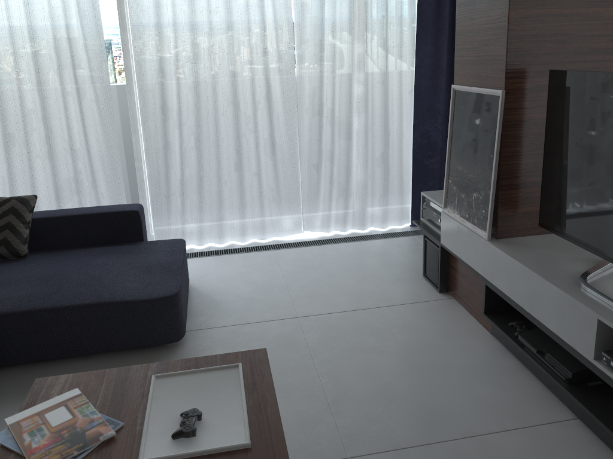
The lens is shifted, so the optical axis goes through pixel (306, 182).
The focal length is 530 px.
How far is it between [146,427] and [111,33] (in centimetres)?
292

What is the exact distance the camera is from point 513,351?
8.01ft

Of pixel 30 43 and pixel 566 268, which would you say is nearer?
pixel 566 268

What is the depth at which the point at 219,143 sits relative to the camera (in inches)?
151

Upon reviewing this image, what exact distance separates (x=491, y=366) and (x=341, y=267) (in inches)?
52.0

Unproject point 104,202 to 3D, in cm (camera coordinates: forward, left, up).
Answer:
(383, 146, -14)

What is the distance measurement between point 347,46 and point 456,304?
197 centimetres

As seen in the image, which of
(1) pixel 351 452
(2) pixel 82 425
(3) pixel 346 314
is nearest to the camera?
(2) pixel 82 425

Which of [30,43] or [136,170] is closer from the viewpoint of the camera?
[30,43]

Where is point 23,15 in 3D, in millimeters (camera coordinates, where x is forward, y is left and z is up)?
(3502, 1877, 1109)

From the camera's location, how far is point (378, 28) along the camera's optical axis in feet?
12.7

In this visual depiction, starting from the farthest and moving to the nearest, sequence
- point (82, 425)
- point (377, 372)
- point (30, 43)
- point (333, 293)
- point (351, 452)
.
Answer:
point (30, 43), point (333, 293), point (377, 372), point (351, 452), point (82, 425)

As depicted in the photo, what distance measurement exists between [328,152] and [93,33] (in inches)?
72.7

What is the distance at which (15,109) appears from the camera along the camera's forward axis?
3.61m

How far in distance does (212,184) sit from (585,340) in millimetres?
2714

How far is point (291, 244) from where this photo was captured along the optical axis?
4002mm

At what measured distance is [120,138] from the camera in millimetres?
3861

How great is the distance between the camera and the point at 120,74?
376 cm

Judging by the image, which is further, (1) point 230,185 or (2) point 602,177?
(1) point 230,185

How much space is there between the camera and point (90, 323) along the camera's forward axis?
8.17ft

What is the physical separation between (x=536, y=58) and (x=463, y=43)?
0.44 metres

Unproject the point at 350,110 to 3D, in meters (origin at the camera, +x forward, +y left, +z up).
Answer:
(3.93, -0.33, 0.54)

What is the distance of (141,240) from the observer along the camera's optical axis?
10.8ft
